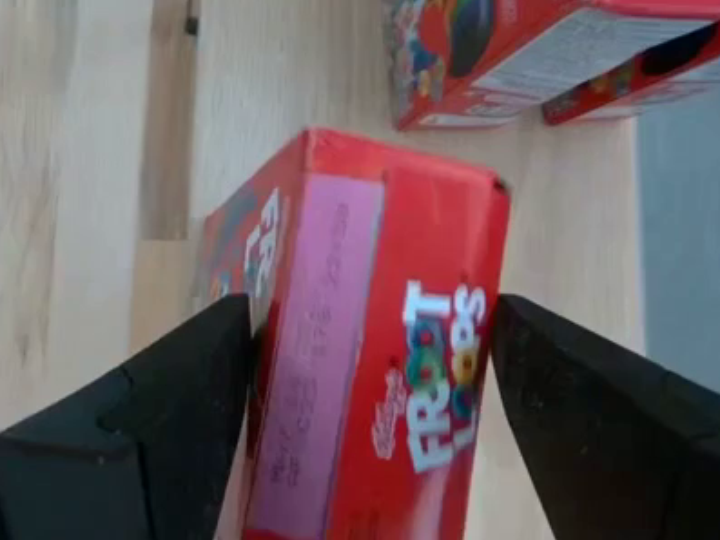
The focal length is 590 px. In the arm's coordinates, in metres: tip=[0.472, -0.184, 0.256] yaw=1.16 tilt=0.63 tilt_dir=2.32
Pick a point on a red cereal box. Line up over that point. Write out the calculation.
Red cereal box: pixel (358, 308)
Where the gripper would land: (375, 319)
Error right in the image ≈ -0.009 m
Error up in the image ≈ 0.001 m
Image right, in the arm's axes = (cos(yaw), sin(yaw)) = (cos(1.16), sin(1.16)) = (0.399, 0.917)
Image up, in the arm's axes = (-sin(yaw), cos(yaw)) = (-0.917, 0.399)
Move = error right * image right + error up * image up = -0.009 * (0.399, 0.917) + 0.001 * (-0.917, 0.399) = (-0.005, -0.008) m
New position = tip + move = (0.472, -0.184) + (-0.005, -0.008) = (0.467, -0.192) m
Distance to move = sqrt((-0.005)^2 + (-0.008)^2) = 0.009 m
Lined up before moving (within 0.02 m)? 0.009 < 0.02, so yes
